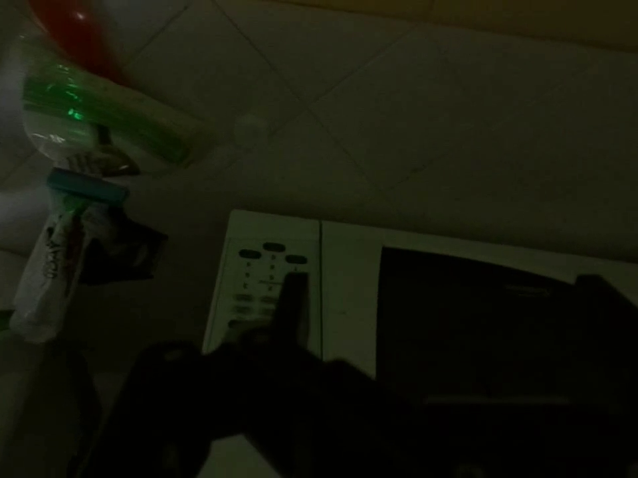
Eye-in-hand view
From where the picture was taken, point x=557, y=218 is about 47.3 centimeters away.
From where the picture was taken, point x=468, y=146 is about 42.2 centimeters away.
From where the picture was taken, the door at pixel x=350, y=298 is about 39.7 centimeters away.
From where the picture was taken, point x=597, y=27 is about 35.6 centimeters away.
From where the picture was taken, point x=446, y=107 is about 40.0 centimeters away.
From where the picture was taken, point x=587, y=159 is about 43.1 centimeters away.
